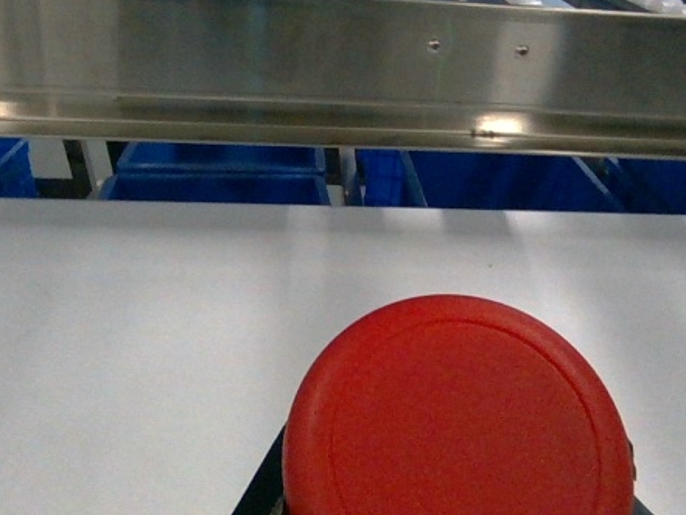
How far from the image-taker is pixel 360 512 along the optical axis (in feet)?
0.205

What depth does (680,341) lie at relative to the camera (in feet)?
1.403

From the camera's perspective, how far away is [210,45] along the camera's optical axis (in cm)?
36.1

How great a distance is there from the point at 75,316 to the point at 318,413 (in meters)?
0.389

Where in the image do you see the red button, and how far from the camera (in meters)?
(459,461), 0.065 meters

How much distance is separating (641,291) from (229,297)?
0.302m

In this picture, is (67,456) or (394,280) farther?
(394,280)

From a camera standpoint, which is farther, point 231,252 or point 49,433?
point 231,252

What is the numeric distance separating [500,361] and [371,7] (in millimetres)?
313

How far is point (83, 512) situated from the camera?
0.318m

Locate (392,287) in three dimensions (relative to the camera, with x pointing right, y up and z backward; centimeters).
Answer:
(3.5, -2.1, -45.0)

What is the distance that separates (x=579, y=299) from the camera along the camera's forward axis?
0.453 m

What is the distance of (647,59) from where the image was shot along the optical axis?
38.4cm

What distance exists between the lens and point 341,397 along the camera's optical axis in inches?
2.68

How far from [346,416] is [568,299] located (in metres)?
0.418

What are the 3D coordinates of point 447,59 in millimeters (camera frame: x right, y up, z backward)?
(60, 115, -368)

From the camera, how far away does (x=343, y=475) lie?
2.53 inches

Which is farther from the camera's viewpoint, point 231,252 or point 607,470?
point 231,252
